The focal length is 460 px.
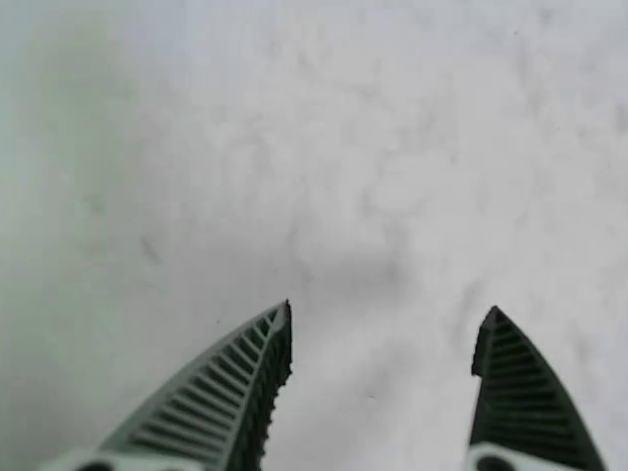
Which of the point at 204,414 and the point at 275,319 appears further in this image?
the point at 275,319

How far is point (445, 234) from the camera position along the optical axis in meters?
0.134

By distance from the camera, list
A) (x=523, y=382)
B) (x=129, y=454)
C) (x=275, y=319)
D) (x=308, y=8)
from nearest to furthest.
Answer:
(x=129, y=454) < (x=523, y=382) < (x=275, y=319) < (x=308, y=8)

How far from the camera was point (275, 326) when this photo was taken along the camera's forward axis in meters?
0.111

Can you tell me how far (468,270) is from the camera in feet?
0.437

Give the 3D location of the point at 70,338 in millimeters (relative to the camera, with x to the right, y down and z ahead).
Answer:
(-79, 33, 149)

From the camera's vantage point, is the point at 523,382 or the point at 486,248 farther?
the point at 486,248

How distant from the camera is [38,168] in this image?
0.149 meters

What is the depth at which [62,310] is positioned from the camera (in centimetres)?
15.0

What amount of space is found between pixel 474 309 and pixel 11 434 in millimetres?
155

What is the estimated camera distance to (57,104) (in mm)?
147

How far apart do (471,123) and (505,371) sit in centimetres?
6.9

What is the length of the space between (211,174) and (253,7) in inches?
2.03

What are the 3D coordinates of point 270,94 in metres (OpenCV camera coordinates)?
(-0.013, -0.043, 0.138)

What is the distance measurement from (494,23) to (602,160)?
48 millimetres

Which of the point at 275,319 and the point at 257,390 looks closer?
the point at 257,390

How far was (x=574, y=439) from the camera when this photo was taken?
0.266 feet

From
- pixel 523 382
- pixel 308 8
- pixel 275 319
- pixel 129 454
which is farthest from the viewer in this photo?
pixel 308 8

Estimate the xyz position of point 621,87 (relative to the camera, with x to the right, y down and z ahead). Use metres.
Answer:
(0.084, -0.040, 0.126)

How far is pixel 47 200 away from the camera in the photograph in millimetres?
149

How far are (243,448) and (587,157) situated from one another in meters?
0.115

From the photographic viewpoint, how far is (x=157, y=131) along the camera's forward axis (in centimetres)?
14.3
